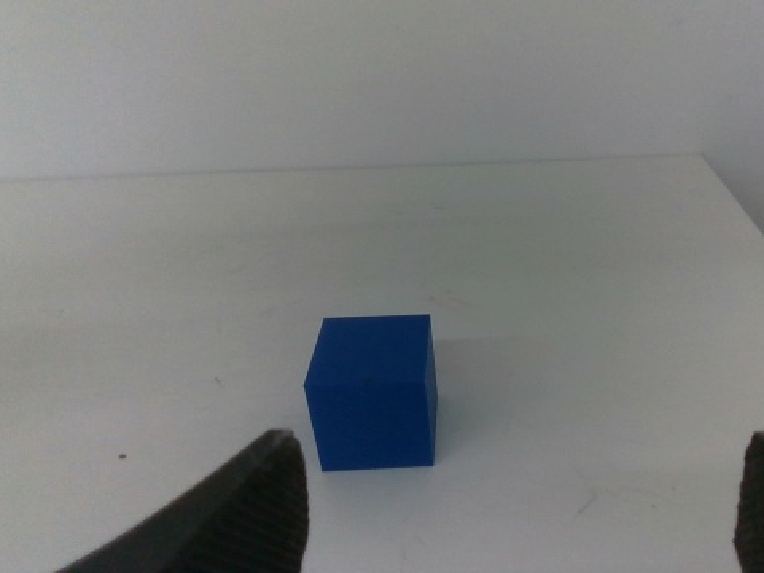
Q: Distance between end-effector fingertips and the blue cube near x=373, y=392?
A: 186 millimetres
